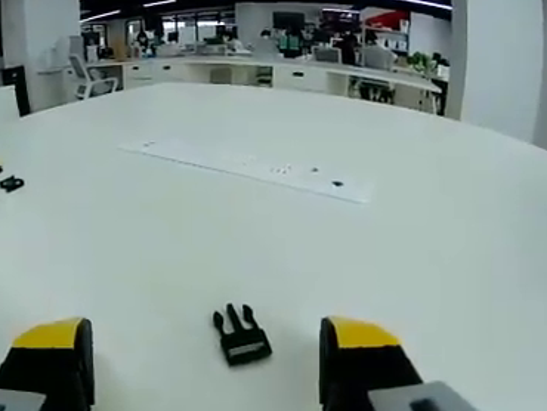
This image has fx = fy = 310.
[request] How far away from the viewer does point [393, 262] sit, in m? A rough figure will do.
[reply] 0.20 metres.
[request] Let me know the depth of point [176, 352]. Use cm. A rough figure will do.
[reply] 12 centimetres.
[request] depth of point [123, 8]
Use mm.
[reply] 4186 millimetres.
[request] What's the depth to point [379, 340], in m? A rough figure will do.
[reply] 0.09 metres.
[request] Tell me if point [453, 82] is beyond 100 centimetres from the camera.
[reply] Yes.
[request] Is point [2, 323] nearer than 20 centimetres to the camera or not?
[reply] Yes.
